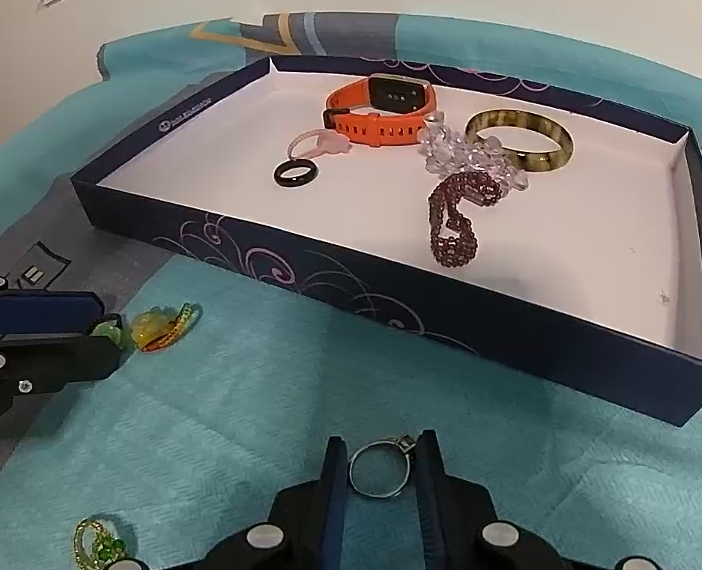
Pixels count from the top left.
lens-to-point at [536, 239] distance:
0.19 m
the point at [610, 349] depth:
0.11 m
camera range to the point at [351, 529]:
0.11 m
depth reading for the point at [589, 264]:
0.17 m
